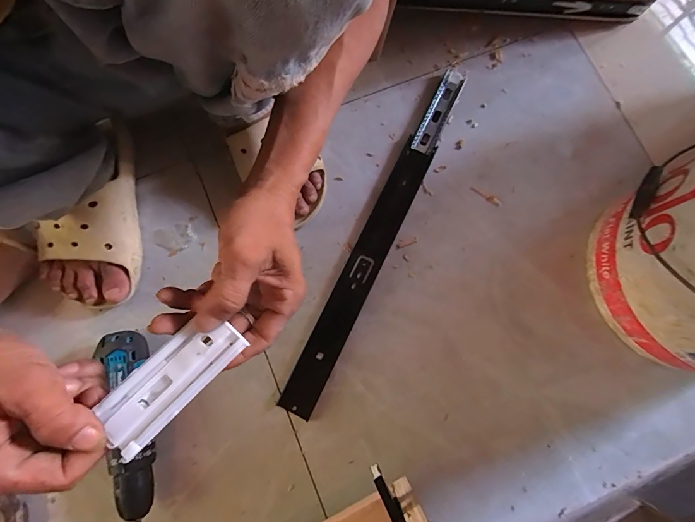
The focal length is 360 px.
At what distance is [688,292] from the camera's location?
0.315 metres

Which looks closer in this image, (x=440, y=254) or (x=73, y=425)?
(x=73, y=425)

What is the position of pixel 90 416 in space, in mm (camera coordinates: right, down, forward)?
(-158, 95, 220)

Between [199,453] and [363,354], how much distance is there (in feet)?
0.747

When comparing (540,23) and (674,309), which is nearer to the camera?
(674,309)

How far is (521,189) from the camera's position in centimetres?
50.3

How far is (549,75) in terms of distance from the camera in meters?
0.560

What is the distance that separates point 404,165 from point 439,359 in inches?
10.49

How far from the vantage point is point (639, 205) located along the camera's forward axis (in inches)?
14.84

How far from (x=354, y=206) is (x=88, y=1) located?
374 millimetres

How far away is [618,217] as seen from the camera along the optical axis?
1.423 ft

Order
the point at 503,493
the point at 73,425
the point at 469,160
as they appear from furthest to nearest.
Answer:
1. the point at 469,160
2. the point at 503,493
3. the point at 73,425

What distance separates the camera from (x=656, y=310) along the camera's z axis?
372 mm

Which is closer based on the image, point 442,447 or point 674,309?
point 674,309

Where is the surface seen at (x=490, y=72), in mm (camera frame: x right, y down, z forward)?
(221, -290, 553)

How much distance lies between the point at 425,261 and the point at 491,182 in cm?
14.8

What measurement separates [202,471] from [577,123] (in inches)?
27.27

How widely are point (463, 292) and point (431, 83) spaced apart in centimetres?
31.6

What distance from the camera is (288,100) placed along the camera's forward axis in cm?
29.0

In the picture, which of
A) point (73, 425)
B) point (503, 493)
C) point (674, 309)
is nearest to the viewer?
point (73, 425)

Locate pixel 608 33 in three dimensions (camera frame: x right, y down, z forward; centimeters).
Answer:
(39.9, -34.7, 54.8)

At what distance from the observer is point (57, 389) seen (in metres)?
0.211

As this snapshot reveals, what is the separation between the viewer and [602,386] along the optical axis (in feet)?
1.454
